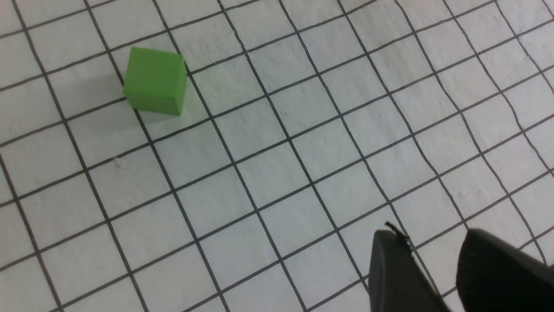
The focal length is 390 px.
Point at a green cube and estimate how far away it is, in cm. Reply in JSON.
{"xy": [156, 79], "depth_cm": 26.6}
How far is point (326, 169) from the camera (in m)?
0.31
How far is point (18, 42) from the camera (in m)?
0.29
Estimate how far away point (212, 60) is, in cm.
31.6
